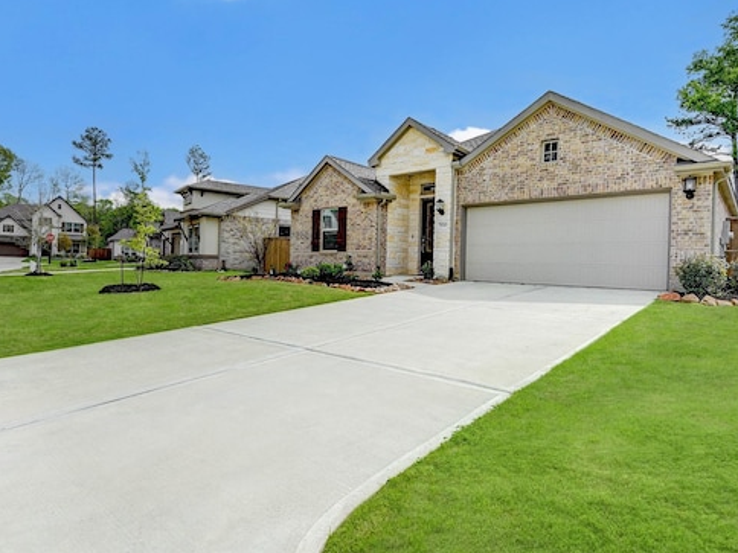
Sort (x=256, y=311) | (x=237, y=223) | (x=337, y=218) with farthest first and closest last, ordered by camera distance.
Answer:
1. (x=237, y=223)
2. (x=337, y=218)
3. (x=256, y=311)

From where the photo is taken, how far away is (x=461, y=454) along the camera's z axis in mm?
3108

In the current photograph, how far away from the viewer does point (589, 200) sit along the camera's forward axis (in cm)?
1233

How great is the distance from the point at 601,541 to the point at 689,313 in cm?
749

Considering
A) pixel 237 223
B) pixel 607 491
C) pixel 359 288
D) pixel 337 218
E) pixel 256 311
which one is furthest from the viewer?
pixel 237 223

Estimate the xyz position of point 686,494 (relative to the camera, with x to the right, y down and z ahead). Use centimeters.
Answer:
(174, 119, 252)

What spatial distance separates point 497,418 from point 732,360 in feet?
11.5

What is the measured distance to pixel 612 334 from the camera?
21.9ft

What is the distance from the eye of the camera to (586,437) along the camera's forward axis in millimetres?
3331

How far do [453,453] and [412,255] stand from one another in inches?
551

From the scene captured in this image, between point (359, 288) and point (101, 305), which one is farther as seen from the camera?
point (359, 288)

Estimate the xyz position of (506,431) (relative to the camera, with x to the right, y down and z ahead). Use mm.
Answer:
(1046, 1179, 3474)

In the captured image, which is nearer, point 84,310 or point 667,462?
point 667,462

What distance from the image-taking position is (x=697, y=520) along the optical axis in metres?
2.28

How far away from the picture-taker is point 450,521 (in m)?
2.33

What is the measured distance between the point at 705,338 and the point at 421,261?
1085cm

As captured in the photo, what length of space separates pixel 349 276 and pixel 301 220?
472 cm

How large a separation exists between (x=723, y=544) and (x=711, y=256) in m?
9.97

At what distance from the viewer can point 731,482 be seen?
2629mm

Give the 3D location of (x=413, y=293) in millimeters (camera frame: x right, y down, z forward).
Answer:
(1184, 433, 12010)

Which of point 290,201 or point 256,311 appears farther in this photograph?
point 290,201

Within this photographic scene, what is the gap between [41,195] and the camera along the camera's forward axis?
2405cm

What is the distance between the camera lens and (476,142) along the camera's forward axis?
16.4 metres
